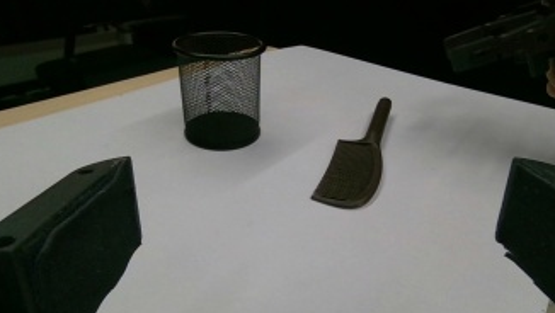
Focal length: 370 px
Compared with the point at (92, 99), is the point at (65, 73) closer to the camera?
no
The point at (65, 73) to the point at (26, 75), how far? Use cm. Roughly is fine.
65
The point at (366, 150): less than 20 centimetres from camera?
no
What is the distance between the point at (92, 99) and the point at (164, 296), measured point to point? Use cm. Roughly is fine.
38
